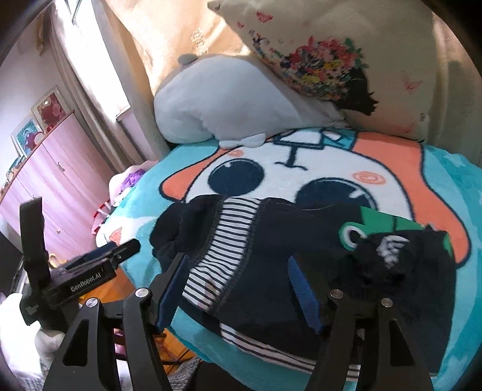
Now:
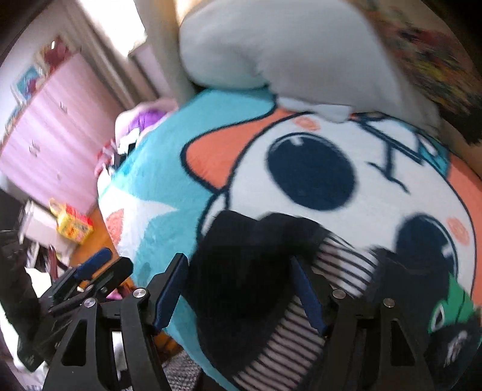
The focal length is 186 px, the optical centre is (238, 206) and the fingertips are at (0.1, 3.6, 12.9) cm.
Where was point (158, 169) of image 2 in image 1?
[145, 198]
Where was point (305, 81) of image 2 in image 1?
[230, 126]
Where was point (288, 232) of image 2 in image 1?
[206, 202]
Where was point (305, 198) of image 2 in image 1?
[228, 192]
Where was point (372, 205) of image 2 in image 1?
[274, 184]
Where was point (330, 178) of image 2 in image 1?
[246, 179]
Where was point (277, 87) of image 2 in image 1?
[217, 135]
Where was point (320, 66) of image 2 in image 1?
[235, 112]
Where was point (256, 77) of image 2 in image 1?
[204, 131]
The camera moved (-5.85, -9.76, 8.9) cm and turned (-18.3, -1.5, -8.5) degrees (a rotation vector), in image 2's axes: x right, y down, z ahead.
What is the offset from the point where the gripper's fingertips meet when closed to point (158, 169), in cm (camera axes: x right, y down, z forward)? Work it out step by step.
Same point in image 1: (145, 198)
Lens distortion: small
Without the rotation = (145, 198) rotated by (18.3, 1.5, 8.5) degrees = (151, 121)
Disparity in y = 121 - 169 = -48 px
Pixels from centre = 121 - 206 = -85 px
Depth = (focal length · move down - pixels from centre · move ahead) / disparity = (186 · (-9.76) - (-85) · 8.9) / (-48) = (-1815.36 - (-756.5)) / (-48) = -1058.86 / (-48) = 22.1 cm
Right of the camera ≈ -10.4 cm
Down from the camera ≈ -4.8 cm
Offset = (right, down, depth) - fingertips = (-10.4, -4.8, 22.1) - (0.1, 3.6, 12.9) = (-10.5, -8.4, 9.2) cm
Between the fingers? no
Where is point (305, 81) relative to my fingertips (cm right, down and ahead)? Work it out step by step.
Same point in image 1: (230, 126)
Lens distortion: too large to triangulate
Depth ≈ 18.1 cm
Right of the camera ≈ 8.3 cm
Down from the camera ≈ -15.5 cm
Offset = (right, down, depth) - fingertips = (8.3, -15.5, 18.1) - (0.1, 3.6, 12.9) = (8.2, -19.1, 5.2) cm
Between the fingers? no
